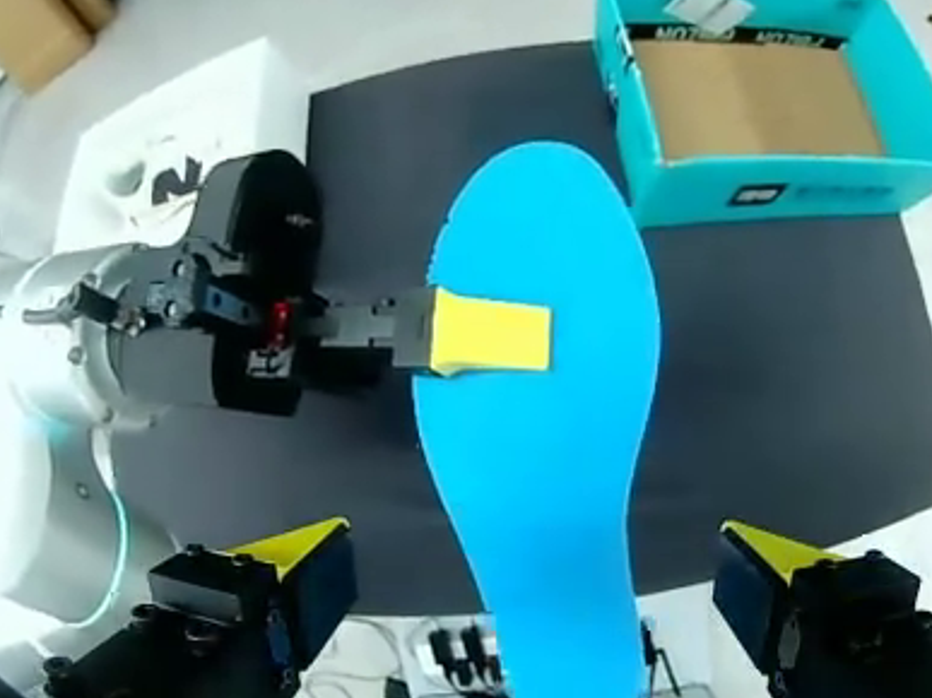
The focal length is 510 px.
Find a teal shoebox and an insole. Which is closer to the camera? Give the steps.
Teal shoebox: pixel (771, 95), depth ≈ 57.6 cm
Insole: pixel (531, 451), depth ≈ 17.2 cm
Compare the depths: 17.2 < 57.6
Closer to the camera: insole
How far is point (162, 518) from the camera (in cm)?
55.5
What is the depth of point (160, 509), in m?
0.558
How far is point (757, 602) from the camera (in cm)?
8.7
